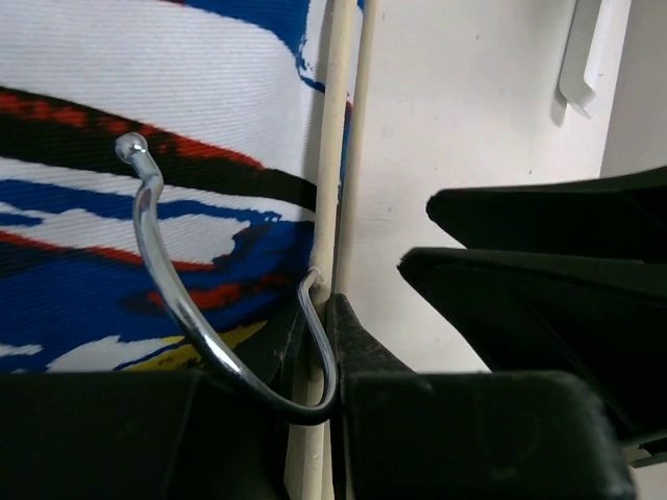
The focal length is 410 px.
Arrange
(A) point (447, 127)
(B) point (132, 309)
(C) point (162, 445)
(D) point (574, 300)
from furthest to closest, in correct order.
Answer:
1. (A) point (447, 127)
2. (D) point (574, 300)
3. (B) point (132, 309)
4. (C) point (162, 445)

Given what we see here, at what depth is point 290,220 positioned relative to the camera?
12.2 cm

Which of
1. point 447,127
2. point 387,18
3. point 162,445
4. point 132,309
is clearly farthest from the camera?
point 447,127

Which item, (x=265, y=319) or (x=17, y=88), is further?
(x=265, y=319)

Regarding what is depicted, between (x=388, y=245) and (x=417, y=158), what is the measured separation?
51mm

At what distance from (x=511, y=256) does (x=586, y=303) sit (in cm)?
2.3

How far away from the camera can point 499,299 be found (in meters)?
0.12

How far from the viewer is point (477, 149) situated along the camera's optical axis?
268 millimetres

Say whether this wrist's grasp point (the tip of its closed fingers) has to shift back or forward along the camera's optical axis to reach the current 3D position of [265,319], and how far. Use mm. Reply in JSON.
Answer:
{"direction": "back", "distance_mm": 23}

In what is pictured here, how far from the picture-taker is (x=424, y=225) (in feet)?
0.79

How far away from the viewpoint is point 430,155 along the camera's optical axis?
235mm

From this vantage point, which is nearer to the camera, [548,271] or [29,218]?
[29,218]

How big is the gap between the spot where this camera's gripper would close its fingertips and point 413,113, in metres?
0.12

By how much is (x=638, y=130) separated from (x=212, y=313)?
0.58m

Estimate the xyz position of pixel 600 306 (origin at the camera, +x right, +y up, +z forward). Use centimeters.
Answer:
(6.9, -1.3, 10.6)

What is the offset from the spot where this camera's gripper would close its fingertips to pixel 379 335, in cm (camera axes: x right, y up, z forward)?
(3.0, -2.9, 8.0)

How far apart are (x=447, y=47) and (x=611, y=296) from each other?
18.2cm

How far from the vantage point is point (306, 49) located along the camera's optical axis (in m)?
0.11

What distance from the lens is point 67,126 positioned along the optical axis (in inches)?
2.77

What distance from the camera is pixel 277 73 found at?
10.0cm

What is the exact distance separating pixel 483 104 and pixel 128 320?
253mm

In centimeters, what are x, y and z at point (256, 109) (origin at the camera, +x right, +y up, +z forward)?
(-1.9, 3.5, 9.8)

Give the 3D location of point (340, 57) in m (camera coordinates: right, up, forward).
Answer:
(0.001, 0.063, 0.129)

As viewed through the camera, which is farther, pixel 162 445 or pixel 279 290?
pixel 279 290

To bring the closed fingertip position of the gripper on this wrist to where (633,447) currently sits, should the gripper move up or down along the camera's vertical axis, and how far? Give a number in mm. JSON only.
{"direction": "down", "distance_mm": 41}

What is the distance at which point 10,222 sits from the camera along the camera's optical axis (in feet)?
0.23

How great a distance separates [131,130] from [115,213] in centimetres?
1.6
